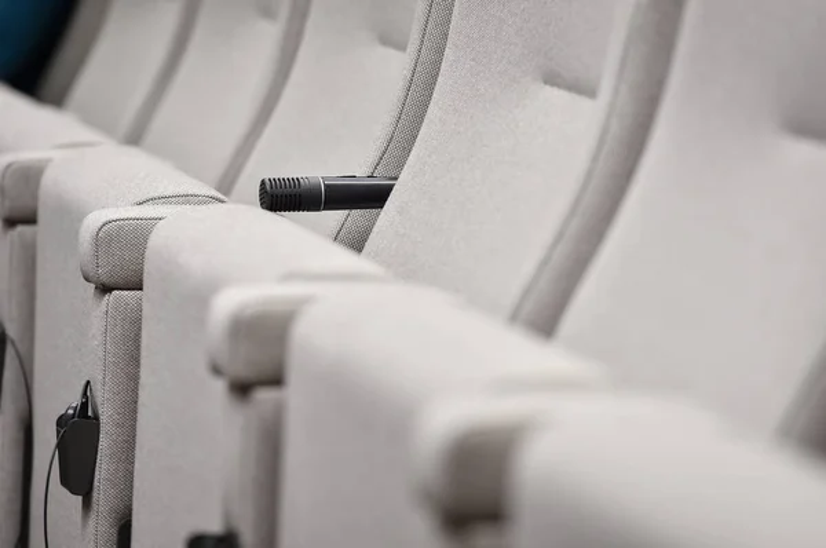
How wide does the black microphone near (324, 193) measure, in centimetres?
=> roughly 4cm
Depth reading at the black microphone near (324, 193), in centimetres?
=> roughly 269cm
